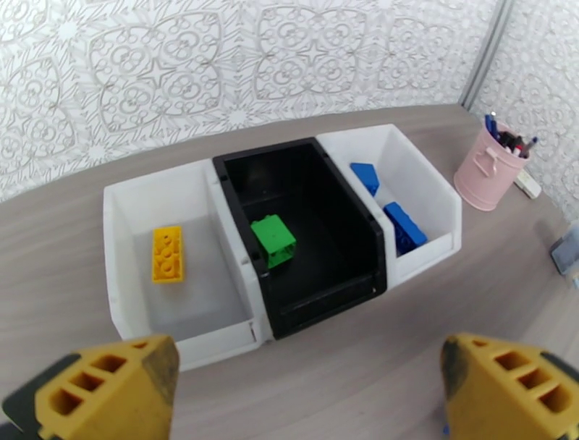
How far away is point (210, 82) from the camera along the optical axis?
40.2 cm

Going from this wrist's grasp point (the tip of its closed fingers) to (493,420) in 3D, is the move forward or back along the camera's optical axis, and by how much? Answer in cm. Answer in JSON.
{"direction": "back", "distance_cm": 3.9}

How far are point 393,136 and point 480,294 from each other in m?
0.237

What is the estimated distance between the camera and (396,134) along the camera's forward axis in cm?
37.3

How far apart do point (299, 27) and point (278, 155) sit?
0.743ft

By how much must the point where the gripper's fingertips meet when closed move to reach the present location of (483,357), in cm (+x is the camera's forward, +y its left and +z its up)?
(-2.3, -5.0, 0.6)

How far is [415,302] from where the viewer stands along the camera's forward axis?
30.9 cm

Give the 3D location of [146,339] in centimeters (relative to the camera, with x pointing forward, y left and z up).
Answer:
(7.8, 5.0, -4.1)

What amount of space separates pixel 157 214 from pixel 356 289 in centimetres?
22.2

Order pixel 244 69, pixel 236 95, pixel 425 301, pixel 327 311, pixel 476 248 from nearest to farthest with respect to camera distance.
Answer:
pixel 327 311, pixel 425 301, pixel 476 248, pixel 244 69, pixel 236 95

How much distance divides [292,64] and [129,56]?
0.824ft

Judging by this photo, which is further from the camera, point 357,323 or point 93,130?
point 93,130

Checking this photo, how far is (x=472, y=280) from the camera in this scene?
0.336m

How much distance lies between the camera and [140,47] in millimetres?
309

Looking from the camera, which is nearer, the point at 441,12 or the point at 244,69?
the point at 244,69

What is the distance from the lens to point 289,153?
12.91 inches

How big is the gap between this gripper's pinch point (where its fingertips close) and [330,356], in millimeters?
196

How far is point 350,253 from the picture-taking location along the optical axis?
1.034 feet

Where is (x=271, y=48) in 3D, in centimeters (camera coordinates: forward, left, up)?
(40.1, 4.8, 24.1)

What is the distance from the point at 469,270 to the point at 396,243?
0.374ft

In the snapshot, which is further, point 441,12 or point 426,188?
point 441,12

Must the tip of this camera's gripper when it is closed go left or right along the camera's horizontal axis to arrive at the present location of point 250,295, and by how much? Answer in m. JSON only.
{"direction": "left", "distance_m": 0.043}

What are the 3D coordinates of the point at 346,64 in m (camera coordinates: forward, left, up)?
(0.481, -0.075, 0.254)

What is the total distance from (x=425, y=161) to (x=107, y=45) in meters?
0.439

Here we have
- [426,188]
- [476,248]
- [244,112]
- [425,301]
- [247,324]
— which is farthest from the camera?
[244,112]

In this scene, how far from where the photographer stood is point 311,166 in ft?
1.124

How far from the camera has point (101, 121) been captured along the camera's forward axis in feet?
1.161
